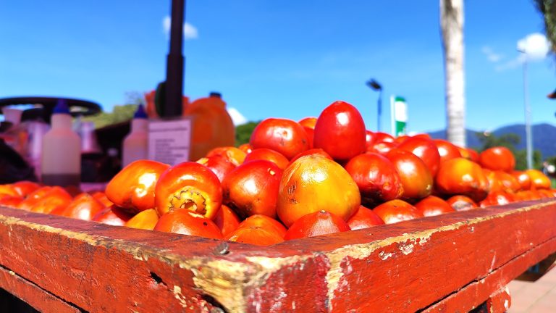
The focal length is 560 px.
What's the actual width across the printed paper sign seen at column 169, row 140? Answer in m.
About 0.13 metres
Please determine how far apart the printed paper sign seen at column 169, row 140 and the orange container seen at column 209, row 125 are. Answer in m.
About 0.13 metres
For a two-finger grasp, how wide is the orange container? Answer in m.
About 0.16 metres
